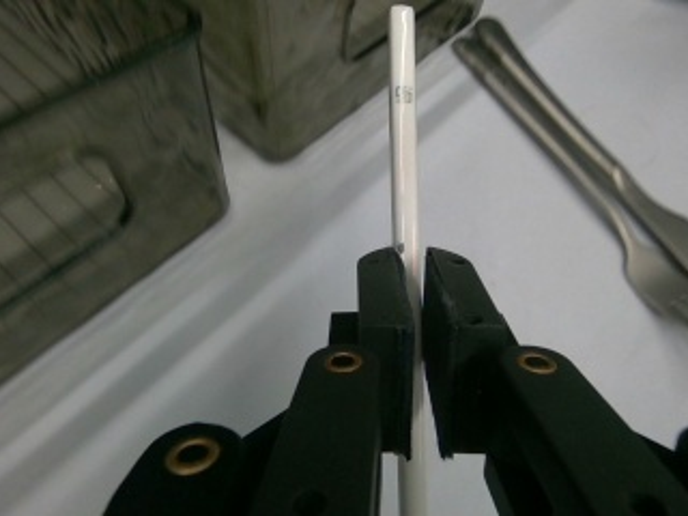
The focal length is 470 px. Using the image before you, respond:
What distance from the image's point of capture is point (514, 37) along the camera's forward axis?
241 mm

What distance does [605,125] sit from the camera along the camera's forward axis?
21.7 centimetres

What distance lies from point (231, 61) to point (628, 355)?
173 mm

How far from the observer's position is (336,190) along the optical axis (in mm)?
190

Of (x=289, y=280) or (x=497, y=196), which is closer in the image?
(x=289, y=280)

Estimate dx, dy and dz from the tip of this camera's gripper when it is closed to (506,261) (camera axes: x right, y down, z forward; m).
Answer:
(0.048, -0.006, 0.067)

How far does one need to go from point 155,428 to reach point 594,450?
131 mm

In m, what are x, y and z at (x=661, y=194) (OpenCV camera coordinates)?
(0.142, -0.028, 0.200)

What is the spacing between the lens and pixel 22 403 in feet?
0.48

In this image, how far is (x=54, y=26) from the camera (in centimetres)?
19.0

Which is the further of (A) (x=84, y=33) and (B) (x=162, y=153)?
(A) (x=84, y=33)

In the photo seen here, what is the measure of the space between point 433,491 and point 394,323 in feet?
0.27

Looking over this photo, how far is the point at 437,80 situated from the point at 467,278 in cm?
16.2

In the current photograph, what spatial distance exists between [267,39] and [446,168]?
9.3 centimetres

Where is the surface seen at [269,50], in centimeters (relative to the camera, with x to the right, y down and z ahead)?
(-2.2, -6.3, 14.3)

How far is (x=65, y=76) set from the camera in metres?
0.20

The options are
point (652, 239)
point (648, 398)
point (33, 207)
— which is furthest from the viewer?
point (652, 239)

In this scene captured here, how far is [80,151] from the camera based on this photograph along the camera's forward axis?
113 mm

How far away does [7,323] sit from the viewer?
13.1 centimetres

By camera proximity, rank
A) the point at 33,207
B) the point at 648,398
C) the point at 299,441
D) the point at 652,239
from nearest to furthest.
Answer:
the point at 299,441 < the point at 33,207 < the point at 648,398 < the point at 652,239

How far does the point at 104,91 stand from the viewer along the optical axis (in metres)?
0.11

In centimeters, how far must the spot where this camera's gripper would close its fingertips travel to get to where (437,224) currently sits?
7.8

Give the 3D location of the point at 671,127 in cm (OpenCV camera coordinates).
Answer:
(16.2, -6.4, 21.9)

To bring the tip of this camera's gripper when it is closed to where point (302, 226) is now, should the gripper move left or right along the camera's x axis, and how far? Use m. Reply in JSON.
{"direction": "left", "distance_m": 0.032}

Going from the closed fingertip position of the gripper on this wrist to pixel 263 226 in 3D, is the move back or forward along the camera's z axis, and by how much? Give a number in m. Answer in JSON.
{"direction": "forward", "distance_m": 0.067}

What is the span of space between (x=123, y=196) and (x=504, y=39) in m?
0.20

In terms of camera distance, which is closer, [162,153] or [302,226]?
[162,153]
